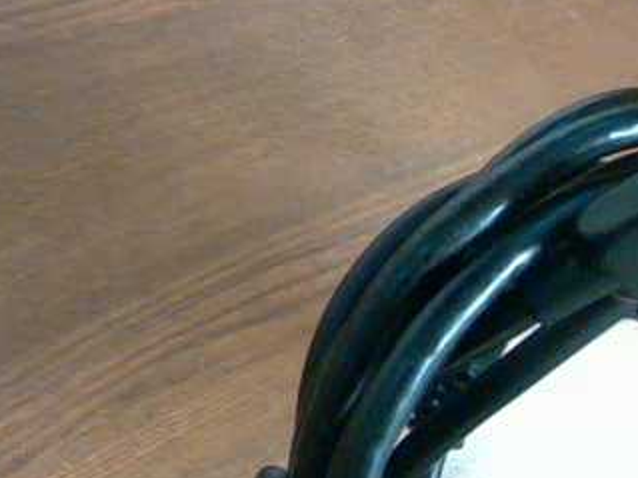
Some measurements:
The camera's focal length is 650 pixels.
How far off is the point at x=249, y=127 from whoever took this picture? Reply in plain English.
The point at x=249, y=127 has a depth from the camera of 0.335 m.

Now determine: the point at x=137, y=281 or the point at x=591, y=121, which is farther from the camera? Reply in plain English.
Comparing how far the point at x=137, y=281 and the point at x=591, y=121 are from the camera, the farther is the point at x=137, y=281.

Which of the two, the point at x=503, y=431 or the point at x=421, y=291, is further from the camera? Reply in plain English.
For the point at x=503, y=431 versus the point at x=421, y=291, the deeper object is the point at x=503, y=431.

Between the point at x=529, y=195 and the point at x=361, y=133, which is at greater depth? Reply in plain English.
Between the point at x=361, y=133 and the point at x=529, y=195, the one that lies farther from the camera is the point at x=361, y=133.

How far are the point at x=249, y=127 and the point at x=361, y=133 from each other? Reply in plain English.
The point at x=249, y=127 and the point at x=361, y=133 sit about 0.063 m from each other.

